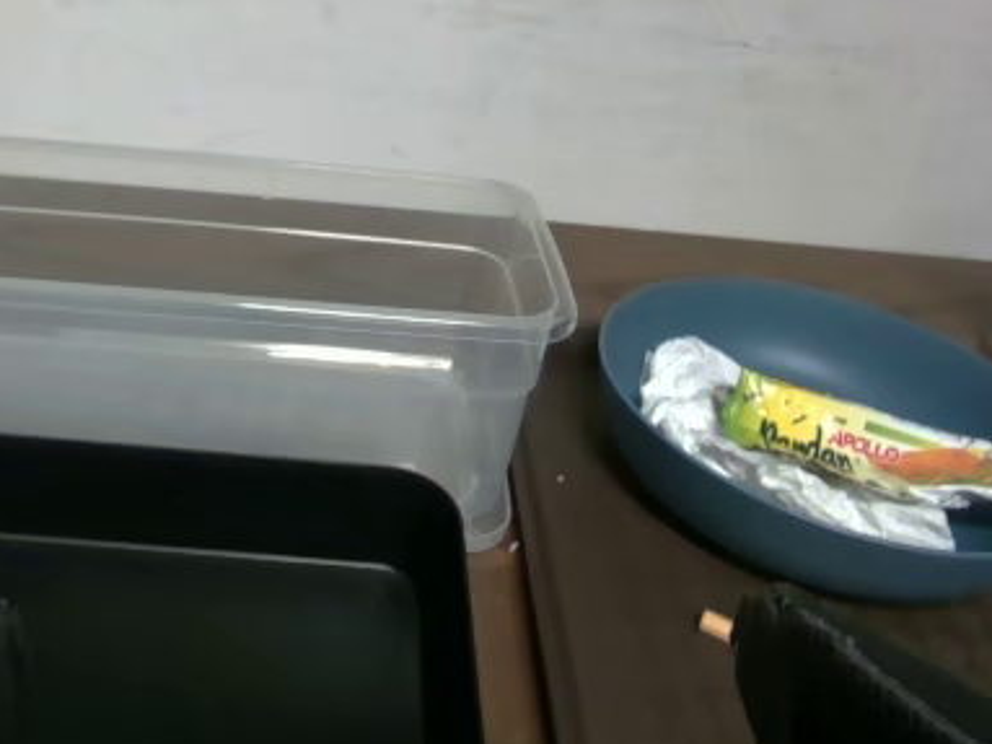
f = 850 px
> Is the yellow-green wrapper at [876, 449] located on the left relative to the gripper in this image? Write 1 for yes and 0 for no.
0
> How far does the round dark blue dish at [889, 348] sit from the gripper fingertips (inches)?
The Euclidean distance from the gripper fingertips to the round dark blue dish at [889, 348] is 16.4 inches.
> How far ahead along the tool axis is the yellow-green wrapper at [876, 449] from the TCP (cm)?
The gripper's remaining advance to be level with the yellow-green wrapper at [876, 449] is 23.4 centimeters.
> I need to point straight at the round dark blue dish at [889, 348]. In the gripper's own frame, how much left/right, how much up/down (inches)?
In the end effector's frame, pointing the fingers straight at the round dark blue dish at [889, 348] calls for a shift of 10.2 inches right and 4.7 inches down.
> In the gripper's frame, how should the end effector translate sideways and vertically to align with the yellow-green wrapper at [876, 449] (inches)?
The in-plane displacement from the gripper axis to the yellow-green wrapper at [876, 449] amounts to 8.6 inches right and 5.2 inches down.
